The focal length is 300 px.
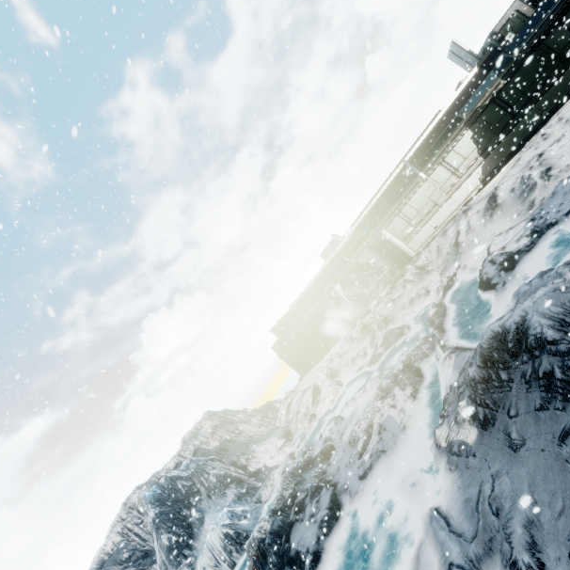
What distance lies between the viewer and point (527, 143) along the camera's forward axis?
15578mm

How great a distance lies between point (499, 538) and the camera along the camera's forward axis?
15.0 feet

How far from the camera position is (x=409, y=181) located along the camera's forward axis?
26.4m

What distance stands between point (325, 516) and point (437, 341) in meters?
6.78

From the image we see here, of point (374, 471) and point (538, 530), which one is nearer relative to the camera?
point (538, 530)

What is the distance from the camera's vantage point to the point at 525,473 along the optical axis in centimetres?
464

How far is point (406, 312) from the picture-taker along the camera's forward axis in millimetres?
16034

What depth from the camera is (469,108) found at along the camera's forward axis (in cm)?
1663

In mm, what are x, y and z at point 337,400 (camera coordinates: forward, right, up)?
(16961, 3000, -6530)

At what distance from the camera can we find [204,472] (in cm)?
1967

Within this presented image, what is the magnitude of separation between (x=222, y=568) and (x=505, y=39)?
28.9 meters

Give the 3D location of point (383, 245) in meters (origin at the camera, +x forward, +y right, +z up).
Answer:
(20.28, 6.70, 2.70)

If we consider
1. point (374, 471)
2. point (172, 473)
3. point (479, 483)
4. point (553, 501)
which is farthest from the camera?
point (172, 473)

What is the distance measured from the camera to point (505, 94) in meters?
15.3

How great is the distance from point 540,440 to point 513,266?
712cm

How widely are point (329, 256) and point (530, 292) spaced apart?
61.0 feet

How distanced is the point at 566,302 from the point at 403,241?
606 inches

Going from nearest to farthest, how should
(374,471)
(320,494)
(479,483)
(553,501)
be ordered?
(553,501), (479,483), (374,471), (320,494)

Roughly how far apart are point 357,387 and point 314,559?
28.4ft

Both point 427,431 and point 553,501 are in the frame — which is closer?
point 553,501

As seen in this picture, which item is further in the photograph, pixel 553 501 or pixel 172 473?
pixel 172 473

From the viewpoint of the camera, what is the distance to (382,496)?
8.02 m

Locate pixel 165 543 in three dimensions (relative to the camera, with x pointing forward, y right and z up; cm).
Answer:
(1651, -653, -1416)
